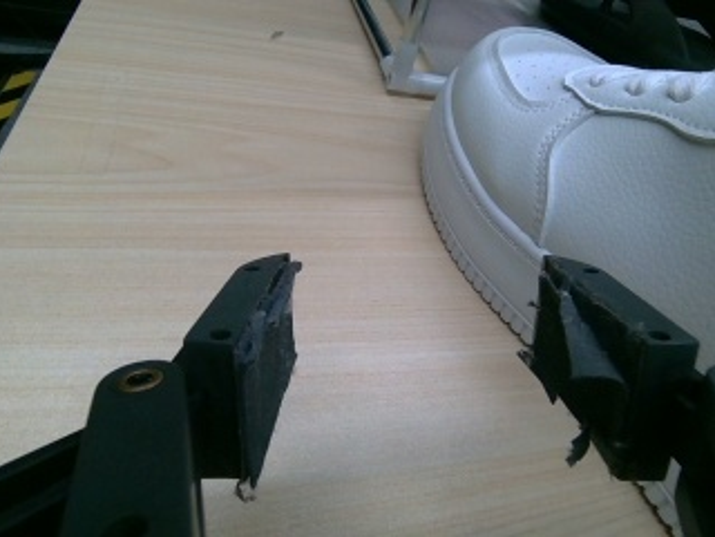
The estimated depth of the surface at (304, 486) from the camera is 11.5 centimetres.
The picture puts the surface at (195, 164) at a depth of 19.6 centimetres.
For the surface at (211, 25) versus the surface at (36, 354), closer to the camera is the surface at (36, 354).
